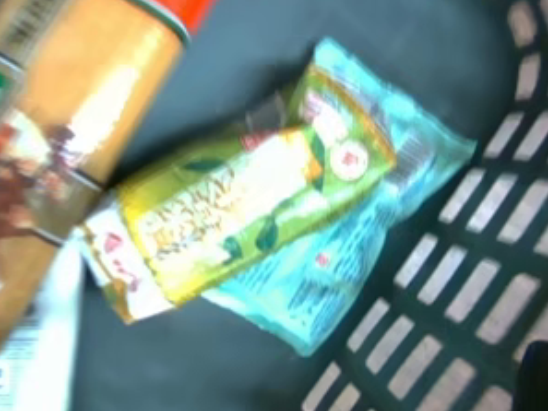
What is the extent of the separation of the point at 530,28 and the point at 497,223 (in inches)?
3.73

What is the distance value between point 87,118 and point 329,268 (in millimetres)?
126

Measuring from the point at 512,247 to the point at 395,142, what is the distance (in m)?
0.067

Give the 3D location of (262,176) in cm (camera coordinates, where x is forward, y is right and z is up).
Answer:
(24.3, -0.5, 1.2)

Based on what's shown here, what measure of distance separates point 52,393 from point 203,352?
0.244ft

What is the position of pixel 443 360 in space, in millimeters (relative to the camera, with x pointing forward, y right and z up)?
(236, 61, -57)

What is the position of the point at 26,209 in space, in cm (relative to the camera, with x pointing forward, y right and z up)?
(23.3, -10.0, -0.2)

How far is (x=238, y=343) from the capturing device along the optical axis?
299 millimetres

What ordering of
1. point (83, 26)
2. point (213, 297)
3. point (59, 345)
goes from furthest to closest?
point (213, 297) → point (59, 345) → point (83, 26)

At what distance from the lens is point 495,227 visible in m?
0.253

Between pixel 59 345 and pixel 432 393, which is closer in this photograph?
pixel 432 393

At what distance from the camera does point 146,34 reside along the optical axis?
0.814ft

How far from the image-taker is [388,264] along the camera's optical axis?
300 millimetres

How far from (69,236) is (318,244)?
11.0 centimetres

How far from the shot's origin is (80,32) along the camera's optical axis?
238mm

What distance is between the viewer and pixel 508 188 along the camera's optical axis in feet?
0.849

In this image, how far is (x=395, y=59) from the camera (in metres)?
0.295

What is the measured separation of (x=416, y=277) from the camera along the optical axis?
0.912 feet

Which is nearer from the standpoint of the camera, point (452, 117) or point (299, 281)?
point (299, 281)

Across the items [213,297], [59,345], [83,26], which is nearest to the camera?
[83,26]

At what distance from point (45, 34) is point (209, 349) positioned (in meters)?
0.167

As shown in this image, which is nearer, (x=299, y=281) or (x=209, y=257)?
(x=209, y=257)

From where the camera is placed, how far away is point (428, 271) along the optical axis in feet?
0.894
